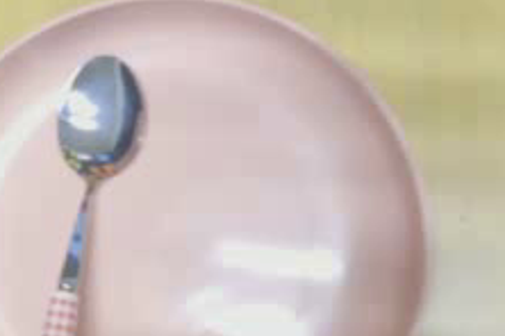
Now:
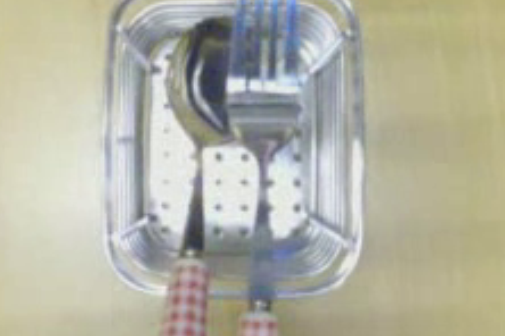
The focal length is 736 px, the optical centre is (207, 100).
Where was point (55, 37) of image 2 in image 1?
out of view
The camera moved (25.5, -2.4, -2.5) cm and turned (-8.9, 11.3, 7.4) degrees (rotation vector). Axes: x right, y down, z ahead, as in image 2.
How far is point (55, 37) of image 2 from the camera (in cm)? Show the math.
In image 1: out of view, so can't triangulate
Depth by eye: about 31.4 cm
